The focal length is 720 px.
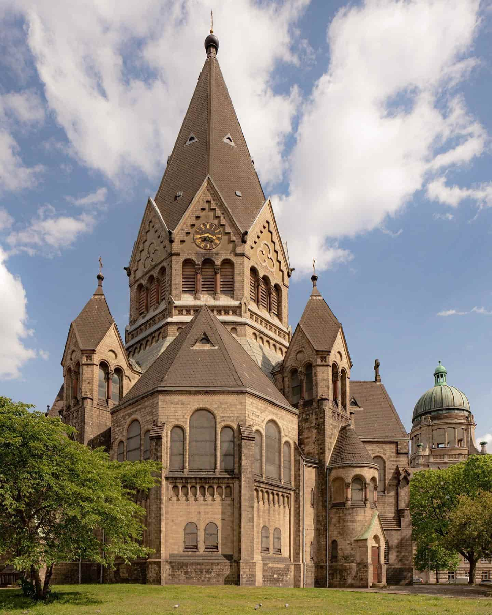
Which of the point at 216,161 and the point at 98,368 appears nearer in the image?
the point at 98,368

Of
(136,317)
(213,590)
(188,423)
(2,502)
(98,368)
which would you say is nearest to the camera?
(2,502)

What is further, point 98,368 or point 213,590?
point 98,368

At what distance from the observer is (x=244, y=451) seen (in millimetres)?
38625

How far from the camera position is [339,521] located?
43719mm

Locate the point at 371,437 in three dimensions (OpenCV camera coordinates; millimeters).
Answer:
(9243, 9621, 53500)

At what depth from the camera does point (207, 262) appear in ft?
175

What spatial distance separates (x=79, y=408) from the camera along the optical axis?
46.1 metres

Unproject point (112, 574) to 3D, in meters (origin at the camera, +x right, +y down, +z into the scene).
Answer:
(-7.27, 14.52, 39.47)

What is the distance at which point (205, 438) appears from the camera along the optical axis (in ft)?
129

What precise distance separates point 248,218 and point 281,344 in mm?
9961

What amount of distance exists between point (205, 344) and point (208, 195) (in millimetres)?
16059

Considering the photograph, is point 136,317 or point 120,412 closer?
point 120,412

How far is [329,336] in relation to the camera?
161ft

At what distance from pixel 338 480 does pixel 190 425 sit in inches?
435

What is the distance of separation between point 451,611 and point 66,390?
31.1m

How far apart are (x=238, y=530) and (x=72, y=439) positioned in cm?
1053

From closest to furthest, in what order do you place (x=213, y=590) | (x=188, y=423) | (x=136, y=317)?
1. (x=213, y=590)
2. (x=188, y=423)
3. (x=136, y=317)

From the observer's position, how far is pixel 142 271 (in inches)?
2239

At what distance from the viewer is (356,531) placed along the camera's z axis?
43125 millimetres

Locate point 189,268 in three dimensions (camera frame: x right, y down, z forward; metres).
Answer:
(-4.18, -2.87, 53.25)

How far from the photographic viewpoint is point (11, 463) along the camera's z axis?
28312 mm

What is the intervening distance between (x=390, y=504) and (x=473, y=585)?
870 centimetres
